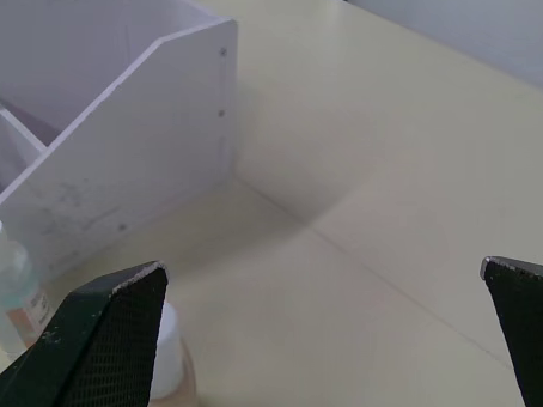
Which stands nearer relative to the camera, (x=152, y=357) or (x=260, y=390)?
(x=152, y=357)

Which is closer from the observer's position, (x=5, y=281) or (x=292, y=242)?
(x=5, y=281)

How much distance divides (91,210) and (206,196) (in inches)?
4.21

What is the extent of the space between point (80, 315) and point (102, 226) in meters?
0.266

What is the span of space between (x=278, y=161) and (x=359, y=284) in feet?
0.476

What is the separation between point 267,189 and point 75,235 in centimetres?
16.1

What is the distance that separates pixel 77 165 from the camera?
0.275 metres

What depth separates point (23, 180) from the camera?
10.04 inches

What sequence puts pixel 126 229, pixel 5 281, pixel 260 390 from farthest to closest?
pixel 126 229 > pixel 260 390 > pixel 5 281

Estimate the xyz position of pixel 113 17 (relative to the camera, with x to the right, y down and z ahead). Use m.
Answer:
(-0.119, -0.139, 0.362)

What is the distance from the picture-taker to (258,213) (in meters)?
0.382

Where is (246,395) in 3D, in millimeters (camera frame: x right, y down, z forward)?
(-14, 112, 268)

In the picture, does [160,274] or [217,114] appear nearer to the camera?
[160,274]

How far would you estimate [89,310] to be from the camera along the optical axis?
69 millimetres

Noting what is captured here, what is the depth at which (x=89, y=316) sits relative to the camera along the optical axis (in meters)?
0.067

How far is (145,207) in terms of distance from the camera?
34.2 centimetres

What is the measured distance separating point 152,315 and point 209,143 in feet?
0.896

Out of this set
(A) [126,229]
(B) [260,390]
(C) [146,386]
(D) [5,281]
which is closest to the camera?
(C) [146,386]

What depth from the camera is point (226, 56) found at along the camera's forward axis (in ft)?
1.042

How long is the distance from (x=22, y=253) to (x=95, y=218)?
8.9 cm

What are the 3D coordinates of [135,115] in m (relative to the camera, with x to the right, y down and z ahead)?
(-0.081, -0.052, 0.286)

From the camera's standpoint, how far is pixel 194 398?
21.7 centimetres

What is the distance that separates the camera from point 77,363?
60 mm
